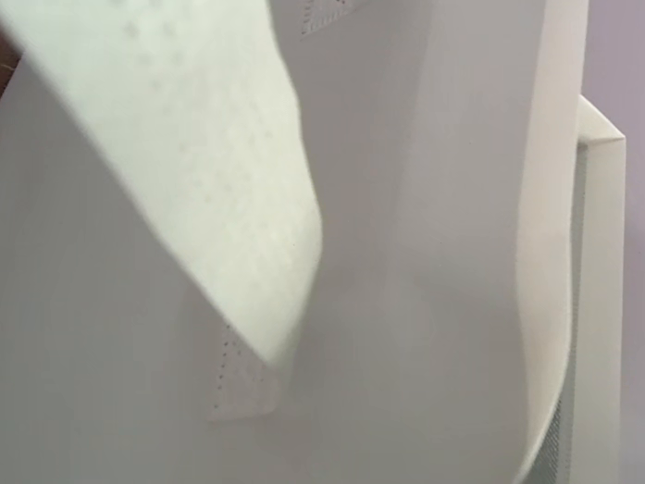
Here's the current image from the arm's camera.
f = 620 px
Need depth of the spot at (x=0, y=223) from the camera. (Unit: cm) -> It's about 27.5 cm away.
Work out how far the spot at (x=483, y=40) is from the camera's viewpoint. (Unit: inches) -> It's about 5.3 in away.
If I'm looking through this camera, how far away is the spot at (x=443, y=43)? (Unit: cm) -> The camera is 14.1 cm from the spot at (x=443, y=43).
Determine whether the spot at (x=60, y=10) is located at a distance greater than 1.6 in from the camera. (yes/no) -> Yes.
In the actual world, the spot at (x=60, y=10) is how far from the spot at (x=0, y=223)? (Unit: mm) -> Around 242 mm.
